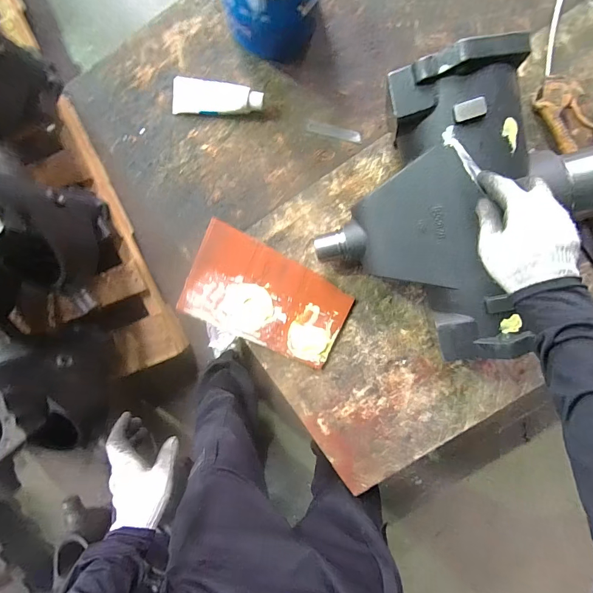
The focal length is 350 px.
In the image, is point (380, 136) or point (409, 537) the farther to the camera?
point (409, 537)

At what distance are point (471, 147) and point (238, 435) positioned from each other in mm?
637

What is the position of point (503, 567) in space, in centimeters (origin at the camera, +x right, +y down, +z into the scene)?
(72.7, 95.0, 121.1)

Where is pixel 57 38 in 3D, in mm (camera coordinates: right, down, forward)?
(-667, -720, 983)

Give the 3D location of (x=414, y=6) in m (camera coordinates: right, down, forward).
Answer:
(0.195, -0.483, 0.586)

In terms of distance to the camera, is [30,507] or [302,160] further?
[30,507]

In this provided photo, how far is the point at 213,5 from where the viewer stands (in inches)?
22.23

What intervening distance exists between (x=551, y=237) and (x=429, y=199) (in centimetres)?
18.5

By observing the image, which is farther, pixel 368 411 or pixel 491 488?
pixel 491 488

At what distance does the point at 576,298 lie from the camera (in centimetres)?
31.8

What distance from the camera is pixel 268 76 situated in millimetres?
590

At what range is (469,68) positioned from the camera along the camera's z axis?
436 mm

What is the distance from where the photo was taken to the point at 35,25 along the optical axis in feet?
3.148

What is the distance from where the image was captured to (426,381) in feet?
2.261

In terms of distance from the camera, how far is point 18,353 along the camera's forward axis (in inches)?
32.65

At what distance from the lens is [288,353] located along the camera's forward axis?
2.185 ft

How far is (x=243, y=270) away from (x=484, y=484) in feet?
3.950

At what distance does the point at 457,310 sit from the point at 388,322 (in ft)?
0.552

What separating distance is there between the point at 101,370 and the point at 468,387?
39.09 inches

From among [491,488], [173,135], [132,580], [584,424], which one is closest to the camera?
[584,424]

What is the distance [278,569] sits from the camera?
1.658ft

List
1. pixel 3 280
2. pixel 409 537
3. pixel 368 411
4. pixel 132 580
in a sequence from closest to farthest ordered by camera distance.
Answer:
pixel 132 580 < pixel 368 411 < pixel 3 280 < pixel 409 537

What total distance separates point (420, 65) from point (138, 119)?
448 millimetres
